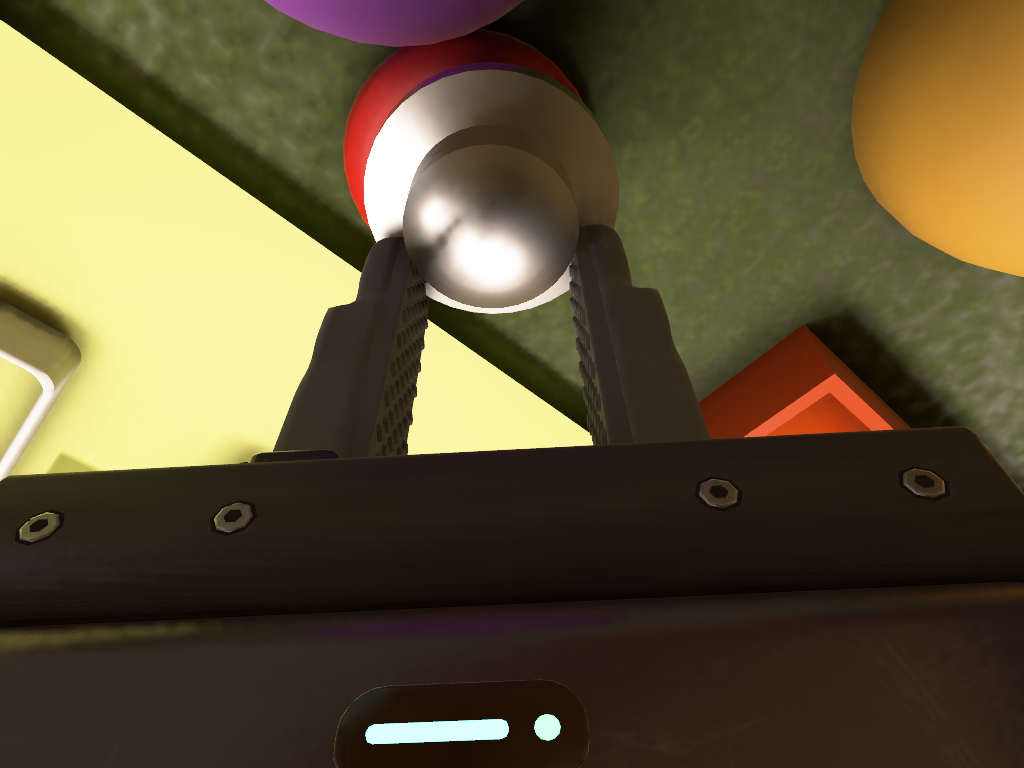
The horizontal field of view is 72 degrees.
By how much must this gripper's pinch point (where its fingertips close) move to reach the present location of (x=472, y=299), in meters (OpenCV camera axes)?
(-0.005, 0.008, -0.010)

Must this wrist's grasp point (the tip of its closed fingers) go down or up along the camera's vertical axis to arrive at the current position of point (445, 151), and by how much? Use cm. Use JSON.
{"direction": "up", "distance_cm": 1.9}

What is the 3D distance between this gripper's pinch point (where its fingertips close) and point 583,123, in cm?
3.7

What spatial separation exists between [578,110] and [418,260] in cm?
4.5

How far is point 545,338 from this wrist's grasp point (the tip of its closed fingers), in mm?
79

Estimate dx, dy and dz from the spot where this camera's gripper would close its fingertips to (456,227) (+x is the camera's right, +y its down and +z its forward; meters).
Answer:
(-0.008, -0.005, -0.022)

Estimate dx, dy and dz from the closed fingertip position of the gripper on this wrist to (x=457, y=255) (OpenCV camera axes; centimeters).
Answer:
(-0.8, 0.0, -1.9)

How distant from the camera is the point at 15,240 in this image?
0.661 feet

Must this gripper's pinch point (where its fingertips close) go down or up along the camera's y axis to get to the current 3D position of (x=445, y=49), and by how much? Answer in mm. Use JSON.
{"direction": "up", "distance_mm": 55}

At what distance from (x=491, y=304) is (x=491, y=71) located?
0.05 meters

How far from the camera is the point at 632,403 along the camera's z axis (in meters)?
0.10

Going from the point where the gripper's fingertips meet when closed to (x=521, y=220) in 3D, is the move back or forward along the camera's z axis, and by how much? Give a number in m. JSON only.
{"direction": "back", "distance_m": 0.023}

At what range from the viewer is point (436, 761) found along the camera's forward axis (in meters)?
0.05

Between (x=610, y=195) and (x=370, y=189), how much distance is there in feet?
0.17

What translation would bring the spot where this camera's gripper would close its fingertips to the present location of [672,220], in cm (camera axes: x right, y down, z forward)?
(5.2, -2.3, 5.1)

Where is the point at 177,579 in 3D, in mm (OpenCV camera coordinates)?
(-32, 19, 67)

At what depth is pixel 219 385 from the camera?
9.21 inches

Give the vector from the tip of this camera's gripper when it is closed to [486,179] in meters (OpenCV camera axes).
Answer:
(-0.001, -0.013, -0.028)

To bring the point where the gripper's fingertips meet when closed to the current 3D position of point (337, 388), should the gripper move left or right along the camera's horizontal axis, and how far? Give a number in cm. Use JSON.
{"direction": "left", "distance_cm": 2.4}

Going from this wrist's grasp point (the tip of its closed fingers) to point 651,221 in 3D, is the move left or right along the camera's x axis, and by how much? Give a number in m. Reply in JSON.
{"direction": "right", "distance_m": 0.046}
